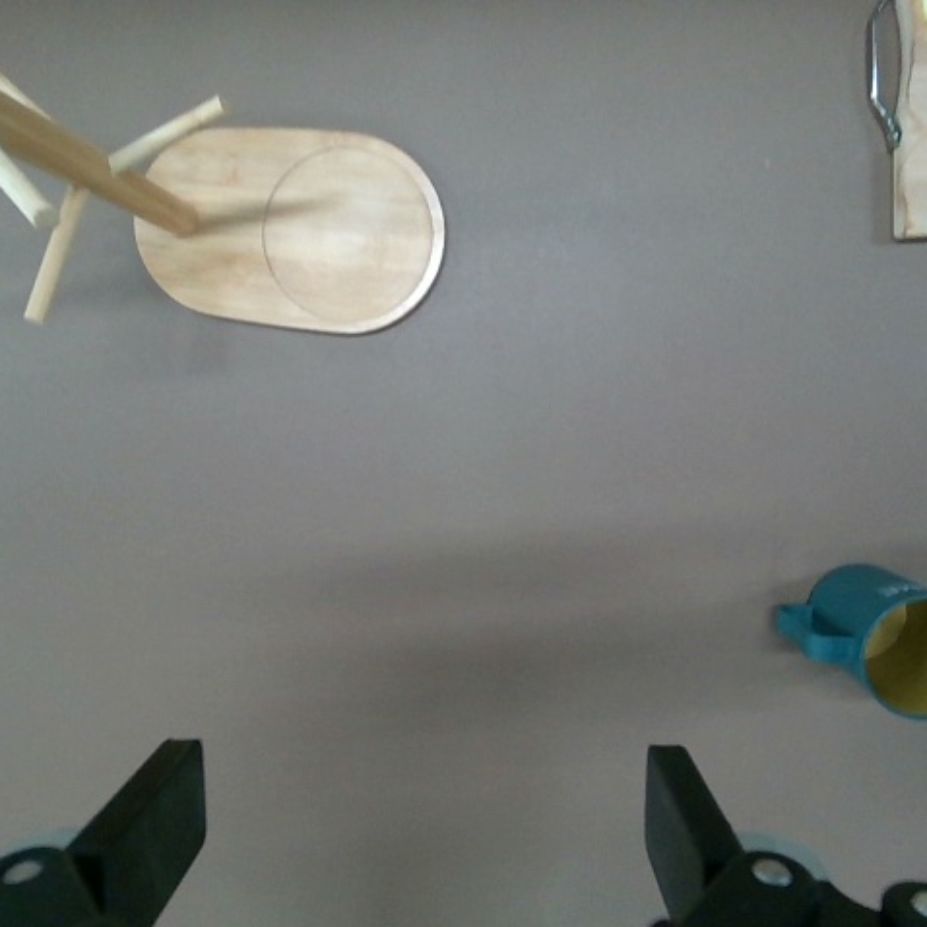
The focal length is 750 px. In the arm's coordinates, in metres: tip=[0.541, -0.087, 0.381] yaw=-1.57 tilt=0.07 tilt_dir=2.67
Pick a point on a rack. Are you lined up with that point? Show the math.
Rack: at (295, 229)
Going straight down, the gripper lands at: (479, 477)
Gap right in the image ≈ -0.126 m
Gap up in the image ≈ 0.177 m
Image right, in the arm's axes = (cos(yaw), sin(yaw)) = (cos(-1.57), sin(-1.57)) = (0.001, -1.000)
Image up, in the arm's axes = (-sin(yaw), cos(yaw)) = (1.000, 0.001)
Move = gap right * image right + gap up * image up = -0.126 * (0.001, -1.000) + 0.177 * (1.000, 0.001) = (0.177, 0.126) m
Target = tip + move = (0.541, -0.087) + (0.177, 0.126) = (0.718, 0.039) m
Distance to move = sqrt(0.177^2 + 0.126^2) = 0.217 m
Lined up (within 0.02 m)? 0.217 >= 0.02, so no
